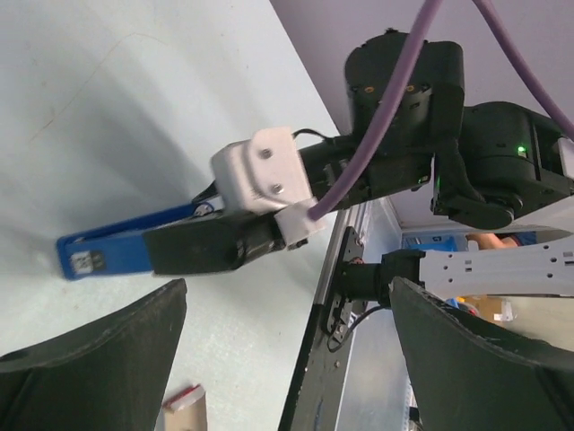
Is pixel (280, 347) nearer to the camera than pixel (448, 179), or the other way round?
Answer:
pixel (448, 179)
From the camera, how far is pixel (183, 346)?
Answer:
about 12.9 inches
How far is pixel (169, 265) from me, looking through this camera?
Answer:
about 7.3 inches
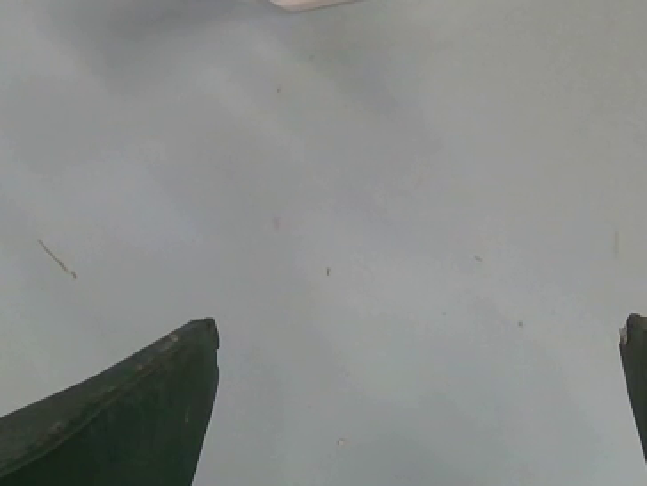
Is pixel (569, 280) nearer to the camera than pixel (29, 130), or the other way round?
Answer:
pixel (569, 280)
From the camera, how far is pixel (304, 175)?
Answer:
about 10.3 inches
How far is pixel (100, 257) from me, looking through this camera?
Answer:
about 11.8 inches
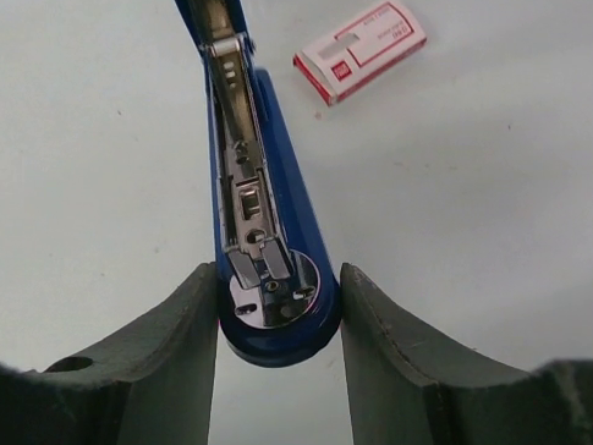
Is pixel (80, 44) nearer to the camera than pixel (180, 419), or the other way round?
Answer:
pixel (180, 419)
From the camera, how far is pixel (60, 37)?
Answer:
about 12.3 inches
How far is pixel (100, 148) from me, looking through this camera?
Answer:
about 11.4 inches
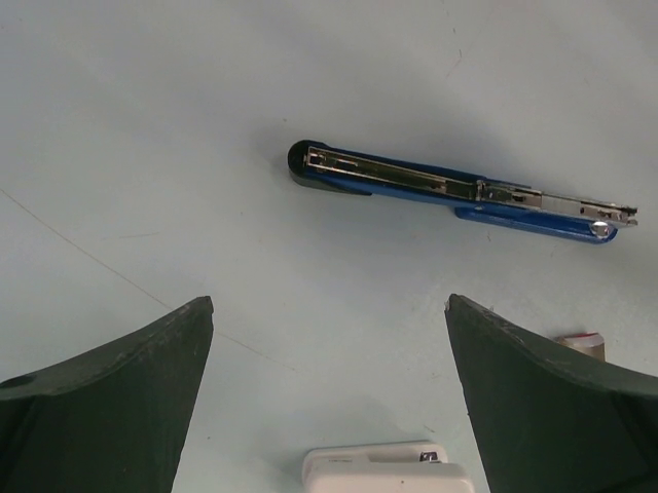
Is pixel (601, 343) nearer to the camera than pixel (37, 442), or the other way round?
Answer:
pixel (37, 442)
From the camera, how far is pixel (308, 372)?
Answer:
about 11.3 inches
How far is pixel (258, 429) from me, looking through this camera?
Answer:
about 10.9 inches
